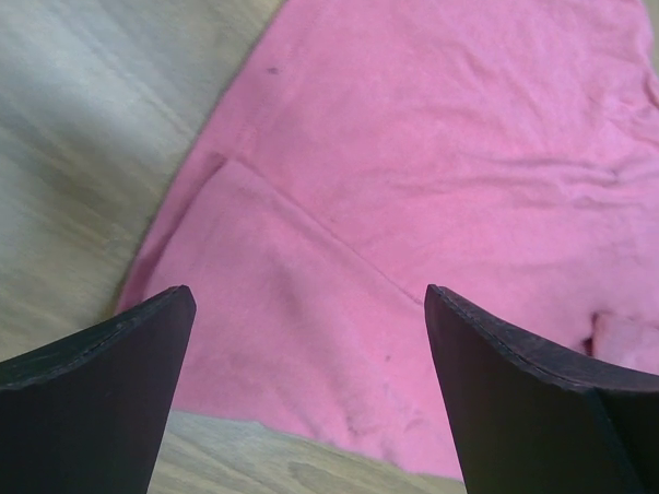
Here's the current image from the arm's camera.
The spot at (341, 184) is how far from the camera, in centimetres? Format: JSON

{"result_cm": 23.1}

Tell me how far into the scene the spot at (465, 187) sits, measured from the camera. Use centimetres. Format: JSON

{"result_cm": 27.8}

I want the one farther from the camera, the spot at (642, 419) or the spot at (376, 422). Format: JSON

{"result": "spot at (376, 422)"}

